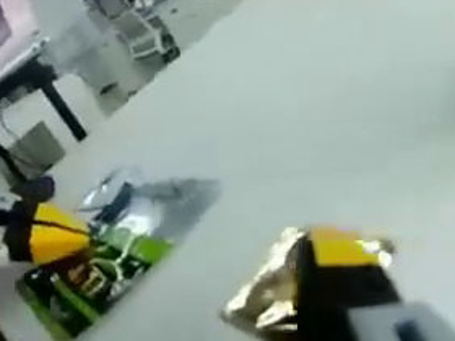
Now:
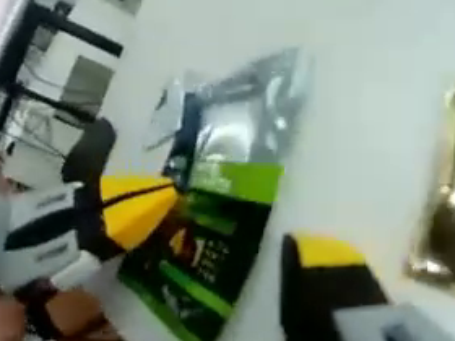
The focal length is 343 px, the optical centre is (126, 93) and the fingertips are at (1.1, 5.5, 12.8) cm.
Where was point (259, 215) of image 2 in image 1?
[141, 268]
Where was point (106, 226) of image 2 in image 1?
[30, 237]
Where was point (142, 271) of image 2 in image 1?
[38, 284]
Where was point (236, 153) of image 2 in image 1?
[142, 229]
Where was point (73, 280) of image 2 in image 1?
out of view
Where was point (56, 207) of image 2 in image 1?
out of view
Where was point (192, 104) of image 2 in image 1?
[126, 191]
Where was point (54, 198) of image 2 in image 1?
out of view
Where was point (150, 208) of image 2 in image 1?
[66, 241]
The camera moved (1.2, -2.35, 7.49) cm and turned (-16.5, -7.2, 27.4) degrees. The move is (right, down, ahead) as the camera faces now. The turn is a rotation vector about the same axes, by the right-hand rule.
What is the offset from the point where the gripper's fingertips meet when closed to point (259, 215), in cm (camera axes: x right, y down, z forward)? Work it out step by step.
In image 1: (141, 268)
Lens distortion: too large to triangulate
Estimated depth ≈ 13.5 cm
Right of the camera ≈ 5.8 cm
Down from the camera ≈ 5.4 cm
Offset = (right, down, depth) − fingertips = (5.8, 5.4, 13.5) − (1.1, 5.5, 12.8) = (4.7, -0.1, 0.7) cm
Between the fingers? maybe
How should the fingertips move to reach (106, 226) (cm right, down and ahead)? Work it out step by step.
In image 1: (30, 237)
Lens distortion: too large to triangulate
Estimated depth ≈ 19.5 cm
Right of the camera ≈ -1.2 cm
Down from the camera ≈ 8.1 cm
Offset = (right, down, depth) − fingertips = (-1.2, 8.1, 19.5) − (1.1, 5.5, 12.8) = (-2.3, 2.6, 6.7) cm
Between the fingers? no
